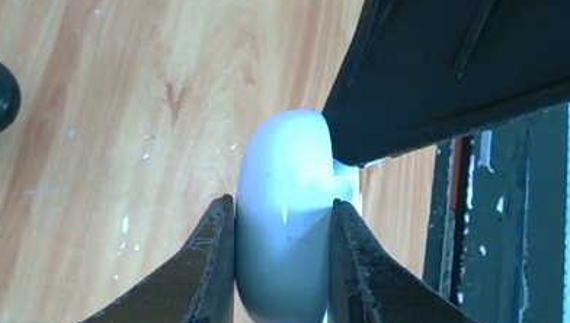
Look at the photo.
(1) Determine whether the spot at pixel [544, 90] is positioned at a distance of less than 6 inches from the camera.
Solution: yes
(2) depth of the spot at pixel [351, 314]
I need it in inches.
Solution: about 3.8 inches
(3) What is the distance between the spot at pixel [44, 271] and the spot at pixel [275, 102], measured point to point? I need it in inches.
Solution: about 6.6 inches
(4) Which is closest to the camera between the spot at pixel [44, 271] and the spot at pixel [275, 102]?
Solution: the spot at pixel [44, 271]
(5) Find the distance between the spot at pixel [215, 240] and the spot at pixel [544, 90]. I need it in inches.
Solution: about 2.6 inches
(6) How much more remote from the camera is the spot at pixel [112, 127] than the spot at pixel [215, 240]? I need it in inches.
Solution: about 8.5 inches
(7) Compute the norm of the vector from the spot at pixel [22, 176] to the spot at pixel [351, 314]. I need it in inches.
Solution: about 9.8 inches
